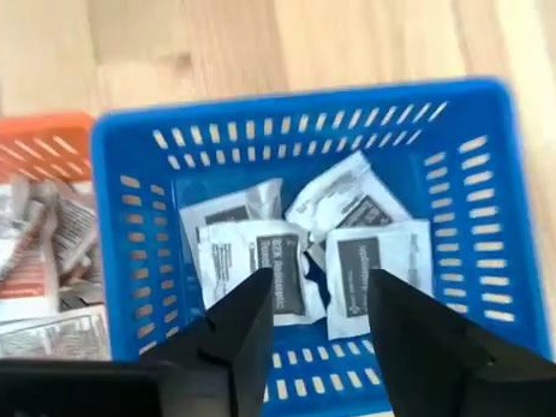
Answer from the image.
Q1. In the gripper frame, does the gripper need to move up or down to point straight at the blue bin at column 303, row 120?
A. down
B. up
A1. B

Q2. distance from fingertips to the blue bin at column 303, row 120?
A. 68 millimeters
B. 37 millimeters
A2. A

